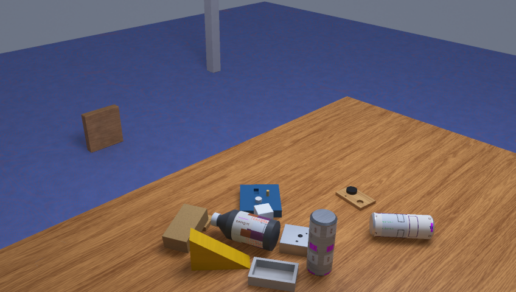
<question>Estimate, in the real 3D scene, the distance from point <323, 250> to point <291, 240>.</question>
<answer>0.11 m</answer>
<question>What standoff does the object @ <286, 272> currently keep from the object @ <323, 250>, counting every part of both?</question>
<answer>0.02 m</answer>
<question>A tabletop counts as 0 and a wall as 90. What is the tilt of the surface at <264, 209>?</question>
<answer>1 degree</answer>
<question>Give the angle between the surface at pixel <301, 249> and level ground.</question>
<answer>89 degrees</answer>
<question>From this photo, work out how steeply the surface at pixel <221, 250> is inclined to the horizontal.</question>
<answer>33 degrees</answer>
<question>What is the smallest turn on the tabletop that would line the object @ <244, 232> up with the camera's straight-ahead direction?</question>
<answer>67 degrees</answer>
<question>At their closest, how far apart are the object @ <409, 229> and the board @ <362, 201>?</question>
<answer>0.06 m</answer>
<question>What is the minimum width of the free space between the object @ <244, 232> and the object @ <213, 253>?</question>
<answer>0.02 m</answer>
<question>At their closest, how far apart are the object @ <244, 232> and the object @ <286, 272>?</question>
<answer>0.03 m</answer>
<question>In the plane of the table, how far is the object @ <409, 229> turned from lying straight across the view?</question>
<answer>4 degrees</answer>
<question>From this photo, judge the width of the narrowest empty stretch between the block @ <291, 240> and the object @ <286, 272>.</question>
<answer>0.05 m</answer>
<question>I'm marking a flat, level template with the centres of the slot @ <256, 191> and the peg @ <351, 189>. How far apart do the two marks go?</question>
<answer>0.25 m</answer>
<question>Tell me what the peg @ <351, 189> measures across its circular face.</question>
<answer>0.03 m</answer>
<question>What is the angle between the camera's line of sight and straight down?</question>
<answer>62 degrees</answer>
